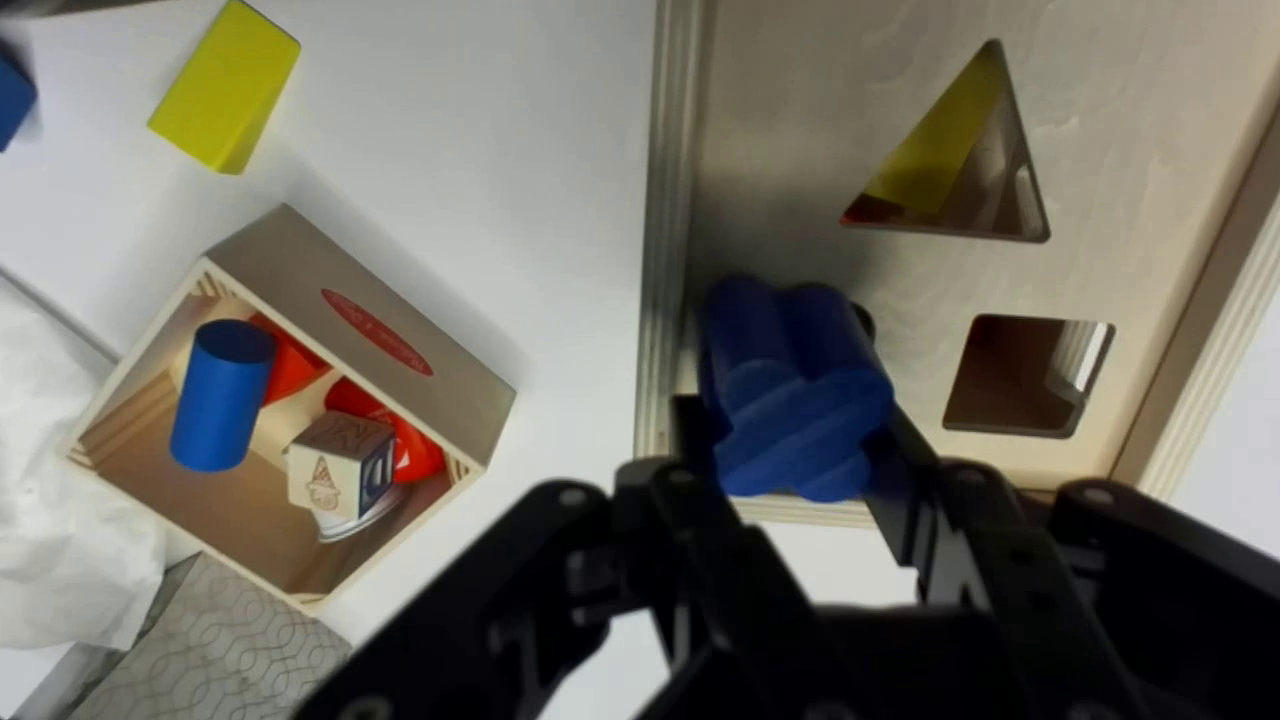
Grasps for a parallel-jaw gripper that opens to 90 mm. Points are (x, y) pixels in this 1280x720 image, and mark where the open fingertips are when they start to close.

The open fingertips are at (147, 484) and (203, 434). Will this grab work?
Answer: Yes

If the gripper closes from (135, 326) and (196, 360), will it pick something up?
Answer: Yes

